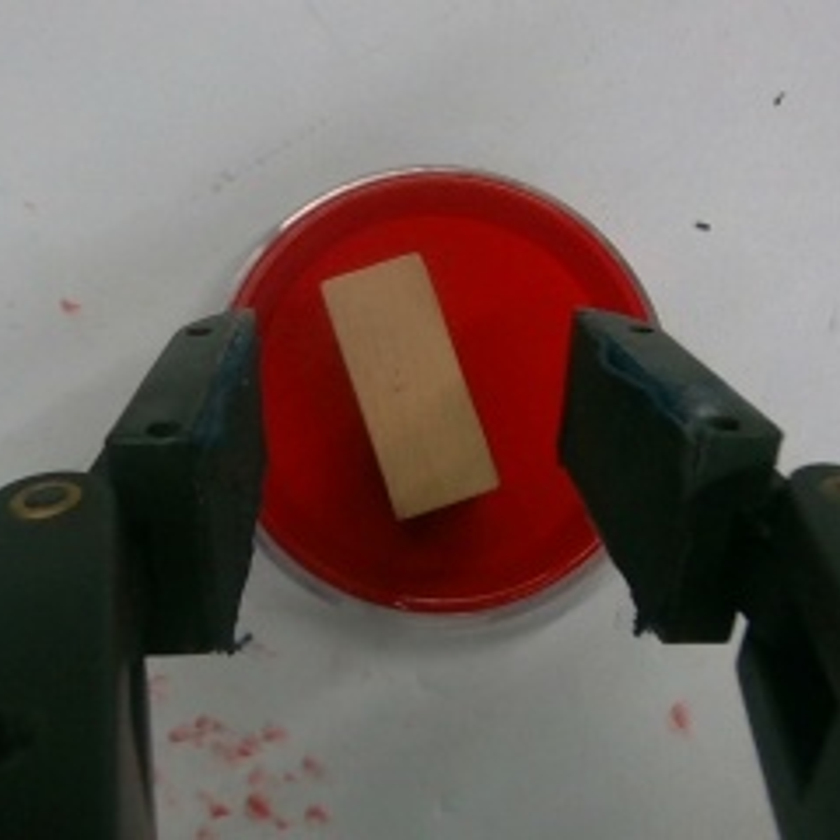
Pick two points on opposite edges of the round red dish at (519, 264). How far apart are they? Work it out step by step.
Actual size ≈ 7.6 cm
Opposite edges: (375, 603), (473, 173)
Size in pixels = √((473 − 375)² + (603 − 173)²) = 441 px
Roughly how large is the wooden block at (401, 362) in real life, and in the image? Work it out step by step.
Actual size ≈ 3.5 cm
Opposite edges: (369, 266), (448, 502)
Size in pixels = √((448 − 369)² + (502 − 266)²) = 249 px
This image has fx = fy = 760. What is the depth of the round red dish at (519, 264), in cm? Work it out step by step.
Distance from the camera = focal length × actual size / size in pixels = 760 × 7.6 / 441 = 13.1 cm
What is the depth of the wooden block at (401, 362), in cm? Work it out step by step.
Distance from the camera = focal length × actual size / size in pixels = 760 × 3.5 / 249 = 10.7 cm
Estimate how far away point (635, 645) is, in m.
0.137
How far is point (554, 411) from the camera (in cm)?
12.9
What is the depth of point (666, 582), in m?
0.080
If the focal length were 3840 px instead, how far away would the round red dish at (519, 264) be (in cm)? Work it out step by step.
Distance from the camera = focal length × actual size / size in pixels = 3840 × 7.6 / 441 = 66.2 cm
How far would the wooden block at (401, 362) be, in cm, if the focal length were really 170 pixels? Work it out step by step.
Distance from the camera = focal length × actual size / size in pixels = 170 × 3.5 / 249 = 2.4 cm
